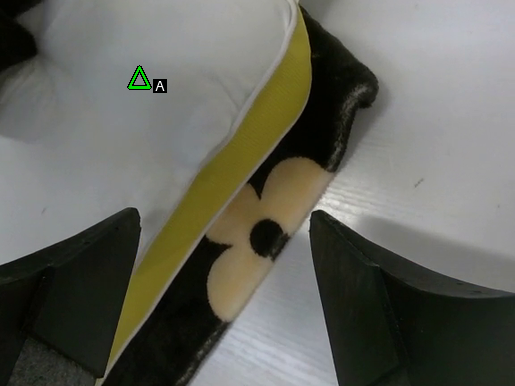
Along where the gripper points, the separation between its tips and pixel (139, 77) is 2 inches.
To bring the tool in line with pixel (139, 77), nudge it left.
